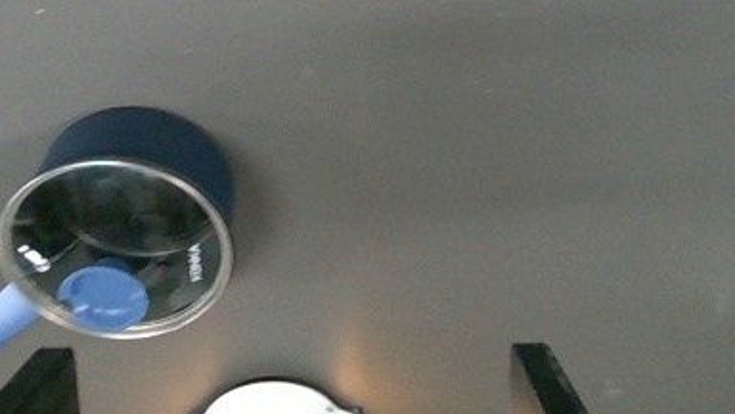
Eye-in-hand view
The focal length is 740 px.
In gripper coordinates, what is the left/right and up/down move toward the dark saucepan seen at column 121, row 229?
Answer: Left 15.7 cm / down 6.0 cm
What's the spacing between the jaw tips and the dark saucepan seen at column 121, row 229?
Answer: Roughly 42.4 cm
